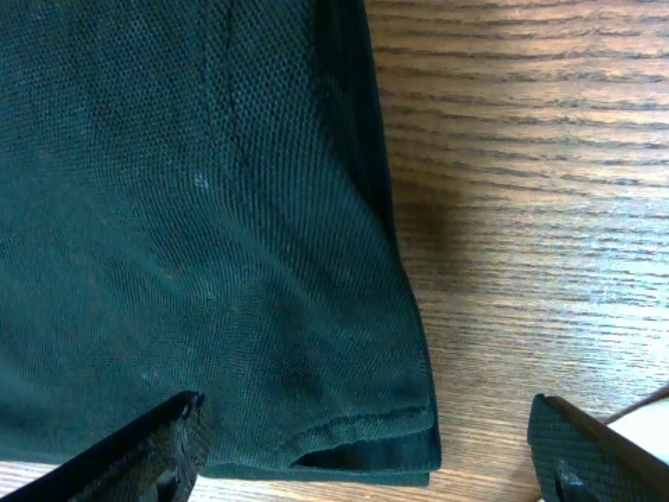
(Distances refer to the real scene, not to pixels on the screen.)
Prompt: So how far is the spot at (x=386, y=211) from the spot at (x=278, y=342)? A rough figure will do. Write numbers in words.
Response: Fifty-one millimetres.

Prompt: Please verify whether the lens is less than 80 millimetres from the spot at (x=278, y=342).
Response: No.

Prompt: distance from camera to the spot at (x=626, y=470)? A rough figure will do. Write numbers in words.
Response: Sixty millimetres.

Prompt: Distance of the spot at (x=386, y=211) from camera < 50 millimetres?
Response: No.

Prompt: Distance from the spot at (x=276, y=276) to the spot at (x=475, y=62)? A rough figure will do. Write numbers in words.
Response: Sixty-five millimetres.

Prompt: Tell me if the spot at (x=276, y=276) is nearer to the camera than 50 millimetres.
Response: No.

